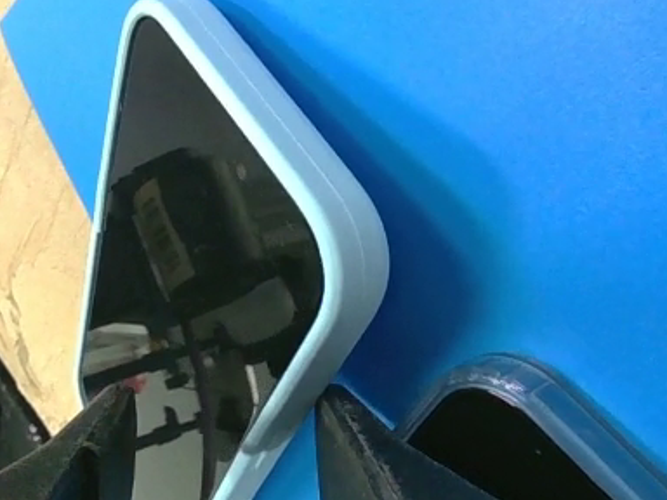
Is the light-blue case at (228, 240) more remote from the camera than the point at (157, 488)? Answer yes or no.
No

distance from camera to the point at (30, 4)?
Its depth is about 7.4 inches.

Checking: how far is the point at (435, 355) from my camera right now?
Estimated at 5.4 inches.

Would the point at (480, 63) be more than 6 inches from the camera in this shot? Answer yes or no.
No

